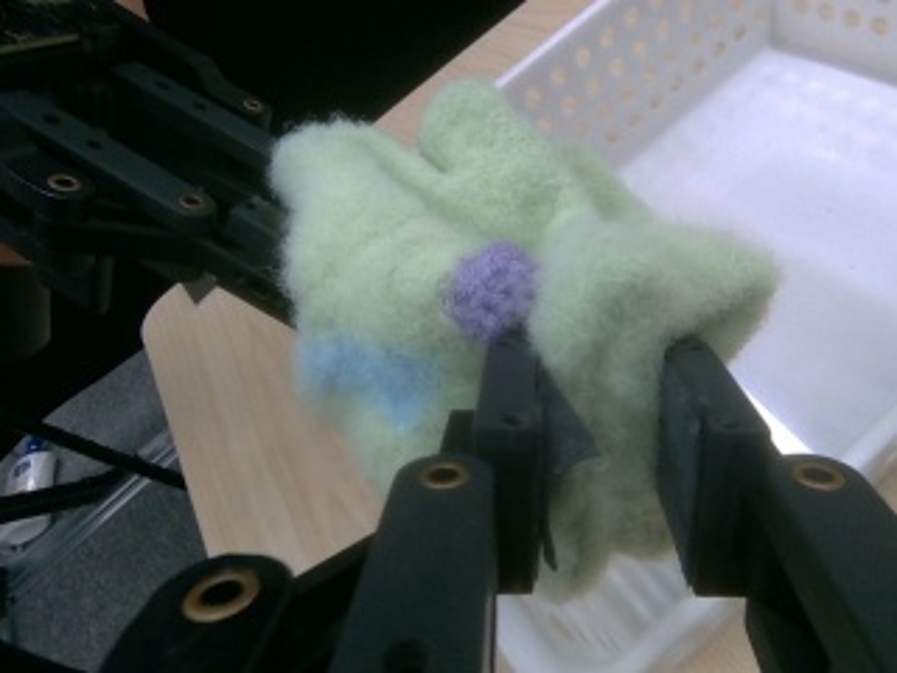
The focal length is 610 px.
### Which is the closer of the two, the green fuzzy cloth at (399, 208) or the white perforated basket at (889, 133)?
the green fuzzy cloth

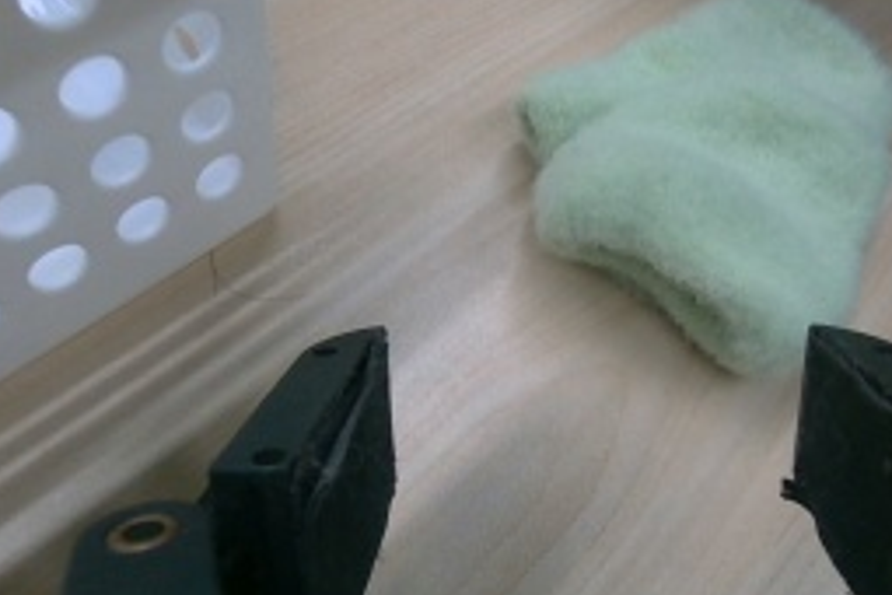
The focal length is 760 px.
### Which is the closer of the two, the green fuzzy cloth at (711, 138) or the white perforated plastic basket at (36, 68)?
the white perforated plastic basket

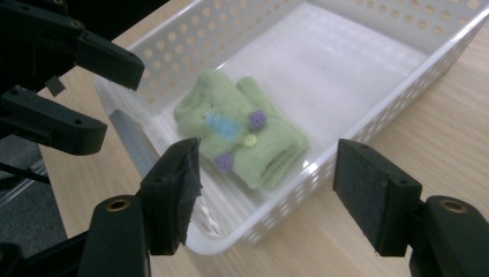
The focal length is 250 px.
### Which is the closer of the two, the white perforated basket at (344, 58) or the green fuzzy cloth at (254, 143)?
the green fuzzy cloth

